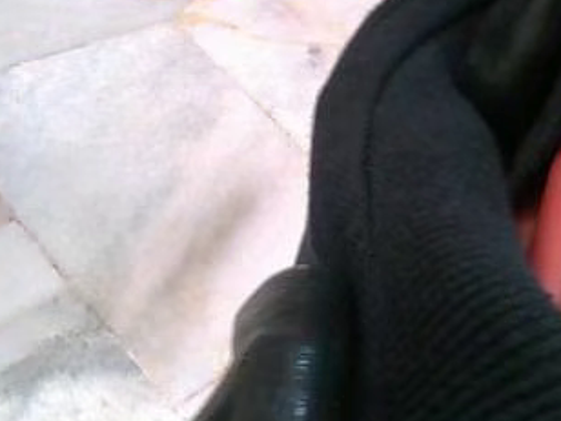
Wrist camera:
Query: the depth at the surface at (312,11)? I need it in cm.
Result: That's 107.3 cm.
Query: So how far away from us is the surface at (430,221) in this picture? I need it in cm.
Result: 7.3 cm.
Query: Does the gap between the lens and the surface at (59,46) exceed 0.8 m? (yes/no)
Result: Yes
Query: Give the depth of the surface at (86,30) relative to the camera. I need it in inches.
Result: About 41.4 in.
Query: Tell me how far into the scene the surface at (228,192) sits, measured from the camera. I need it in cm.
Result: The camera is 92.6 cm from the surface at (228,192).
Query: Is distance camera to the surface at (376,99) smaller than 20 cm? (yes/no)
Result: Yes
